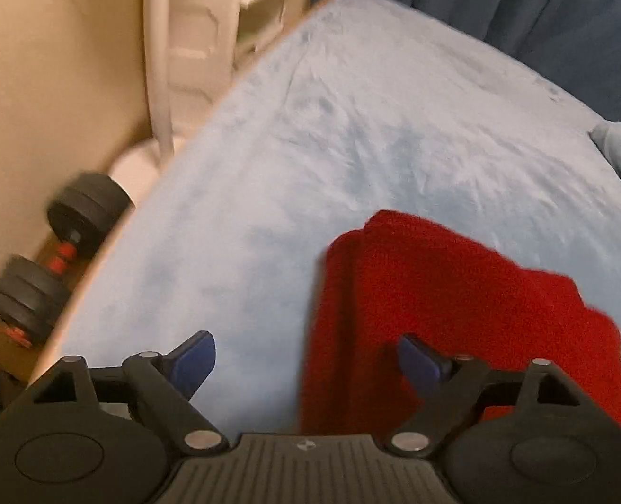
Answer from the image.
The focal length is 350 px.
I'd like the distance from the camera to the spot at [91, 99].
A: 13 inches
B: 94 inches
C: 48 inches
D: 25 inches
D

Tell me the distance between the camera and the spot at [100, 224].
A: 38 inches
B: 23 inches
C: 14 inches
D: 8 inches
B

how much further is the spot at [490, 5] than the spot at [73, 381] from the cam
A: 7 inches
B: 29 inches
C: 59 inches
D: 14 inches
B

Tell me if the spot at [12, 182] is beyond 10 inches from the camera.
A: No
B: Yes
B

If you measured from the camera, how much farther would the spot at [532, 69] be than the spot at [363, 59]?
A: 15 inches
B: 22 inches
A

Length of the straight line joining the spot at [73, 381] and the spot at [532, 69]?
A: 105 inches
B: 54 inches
B

